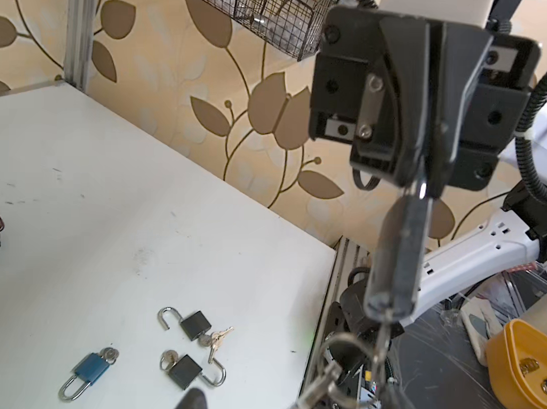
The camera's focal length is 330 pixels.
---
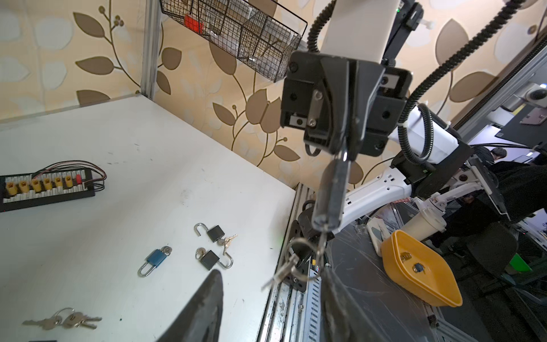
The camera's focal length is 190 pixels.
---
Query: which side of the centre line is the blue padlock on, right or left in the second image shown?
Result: left
